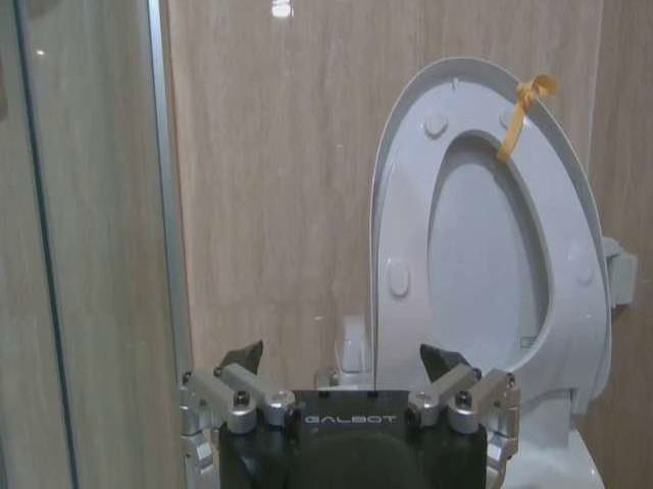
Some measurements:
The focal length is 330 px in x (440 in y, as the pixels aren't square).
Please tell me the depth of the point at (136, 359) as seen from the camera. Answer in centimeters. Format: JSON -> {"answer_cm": 73.6}
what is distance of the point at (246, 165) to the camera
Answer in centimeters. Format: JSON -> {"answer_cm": 80.0}
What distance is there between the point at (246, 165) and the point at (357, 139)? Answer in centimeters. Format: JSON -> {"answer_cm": 27.7}
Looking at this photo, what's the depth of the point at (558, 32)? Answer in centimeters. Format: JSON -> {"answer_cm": 81.6}
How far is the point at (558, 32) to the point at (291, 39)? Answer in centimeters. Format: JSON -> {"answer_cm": 67.2}
